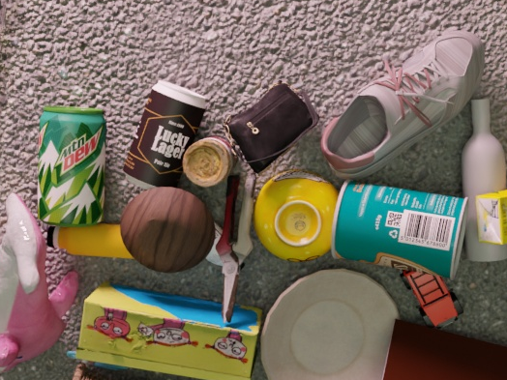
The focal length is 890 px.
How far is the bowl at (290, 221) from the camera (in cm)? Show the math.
Opposite edges: (294, 170), (294, 261)
True span ≈ 11.5 cm
Span in pixels = 261 − 170 = 91 px
Depth = focal length × true span / span in pixels = 890 × 11.5 / 91 = 112.5 cm
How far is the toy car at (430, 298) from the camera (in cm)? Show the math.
Opposite edges: (409, 269), (439, 327)
True span ≈ 8.2 cm
Span in pixels = √((439 − 409)² + (327 − 269)²) = 65 px
Depth = focal length × true span / span in pixels = 890 × 8.2 / 65 = 112.3 cm
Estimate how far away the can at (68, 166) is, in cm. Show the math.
Opposite edges: (72, 106), (71, 226)
True span ≈ 15.0 cm
Span in pixels = √((72 − 71)² + (226 − 106)²) = 120 px
Depth = focal length × true span / span in pixels = 890 × 15.0 / 120 = 111.2 cm
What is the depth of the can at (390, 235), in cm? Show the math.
Opposite edges: (334, 219), (462, 240)
True span ≈ 15.7 cm
Span in pixels = √((462 − 334)² + (240 − 219)²) = 130 px
Depth = focal length × true span / span in pixels = 890 × 15.7 / 130 = 107.5 cm
